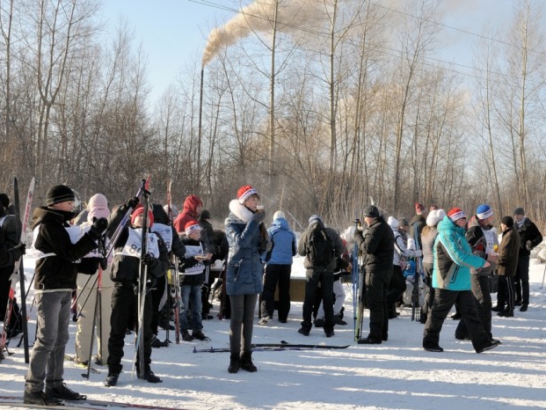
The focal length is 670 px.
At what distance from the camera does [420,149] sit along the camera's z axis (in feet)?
131

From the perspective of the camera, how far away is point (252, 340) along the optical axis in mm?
9612

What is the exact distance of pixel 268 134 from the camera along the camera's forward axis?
95.5 feet

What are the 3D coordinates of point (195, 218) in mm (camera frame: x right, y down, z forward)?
(-1208, 213, 10449)

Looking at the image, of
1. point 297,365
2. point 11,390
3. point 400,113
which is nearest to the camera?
point 11,390

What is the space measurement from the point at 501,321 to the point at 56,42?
79.1 feet

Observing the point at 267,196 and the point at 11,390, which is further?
the point at 267,196

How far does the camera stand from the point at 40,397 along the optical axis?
561 cm

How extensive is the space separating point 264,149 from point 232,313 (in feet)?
77.1

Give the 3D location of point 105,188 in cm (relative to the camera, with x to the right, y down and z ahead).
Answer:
(-785, -76, 3138)

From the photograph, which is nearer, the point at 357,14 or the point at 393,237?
the point at 393,237

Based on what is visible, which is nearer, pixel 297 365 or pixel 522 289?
pixel 297 365

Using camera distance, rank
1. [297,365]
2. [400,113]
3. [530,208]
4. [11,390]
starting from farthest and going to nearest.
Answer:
[400,113] → [530,208] → [297,365] → [11,390]

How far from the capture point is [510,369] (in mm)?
7616

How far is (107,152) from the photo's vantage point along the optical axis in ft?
105

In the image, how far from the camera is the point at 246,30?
2779 cm

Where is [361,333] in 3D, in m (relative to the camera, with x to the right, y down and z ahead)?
(1.33, 1.92, 9.91)

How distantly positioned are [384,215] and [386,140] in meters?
25.3

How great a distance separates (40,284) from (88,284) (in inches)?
68.6

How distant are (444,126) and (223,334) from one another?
32.7m

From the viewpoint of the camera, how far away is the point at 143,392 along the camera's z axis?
244 inches

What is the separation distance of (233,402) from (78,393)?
55.7 inches

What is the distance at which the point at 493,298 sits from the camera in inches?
576
